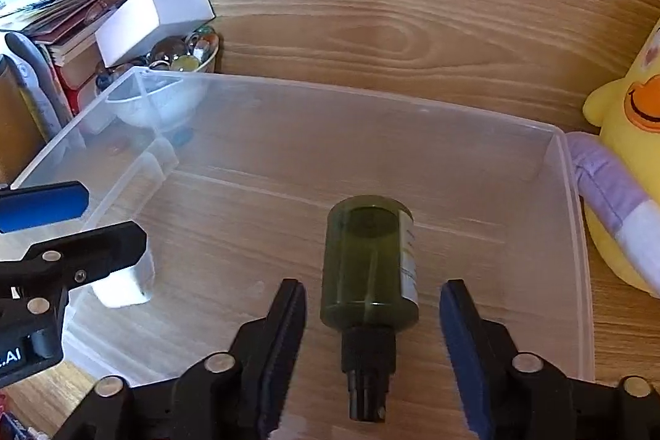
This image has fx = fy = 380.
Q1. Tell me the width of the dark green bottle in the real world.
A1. 0.039 meters

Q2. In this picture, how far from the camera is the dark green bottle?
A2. 0.154 meters

